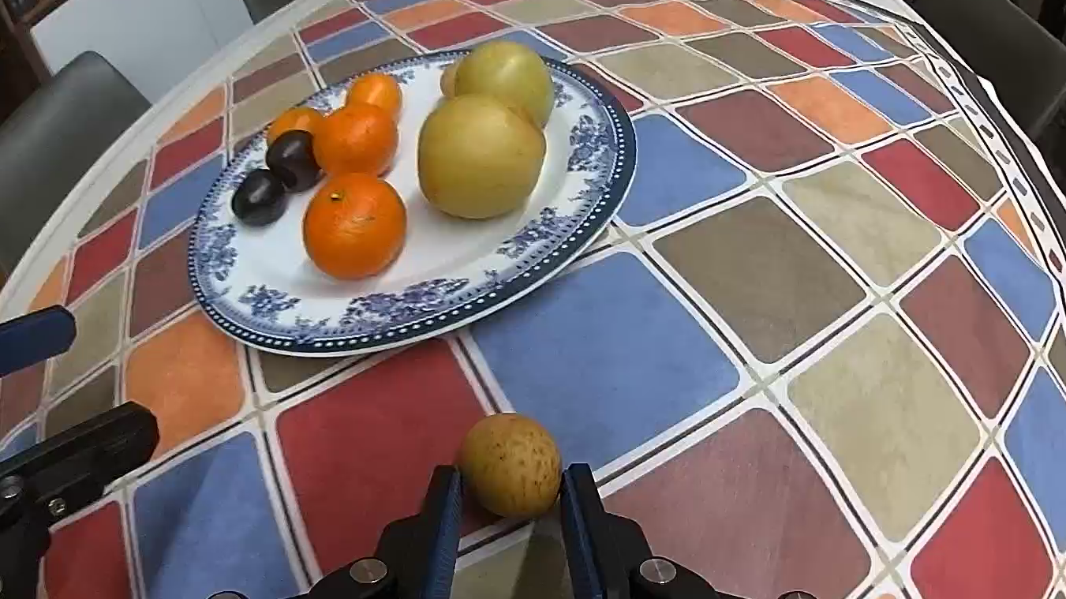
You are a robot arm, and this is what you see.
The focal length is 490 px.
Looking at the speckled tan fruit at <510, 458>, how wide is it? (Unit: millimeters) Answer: 26 mm
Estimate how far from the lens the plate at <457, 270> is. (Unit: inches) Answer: 6.6 in
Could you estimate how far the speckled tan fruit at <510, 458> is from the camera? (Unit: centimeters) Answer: 11.2 cm
